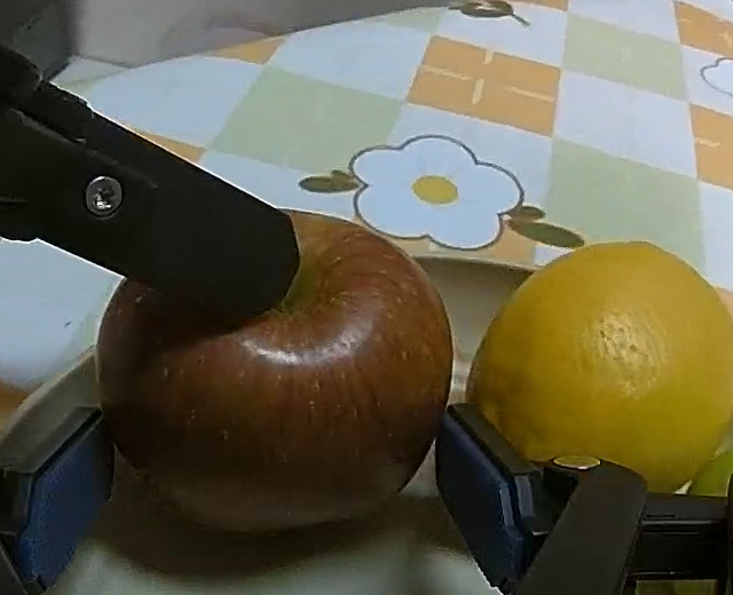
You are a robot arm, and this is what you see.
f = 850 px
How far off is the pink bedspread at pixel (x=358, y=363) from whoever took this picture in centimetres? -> Not in this picture
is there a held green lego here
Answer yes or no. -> No
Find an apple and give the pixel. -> (x=275, y=395)
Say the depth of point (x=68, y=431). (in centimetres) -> 11.6
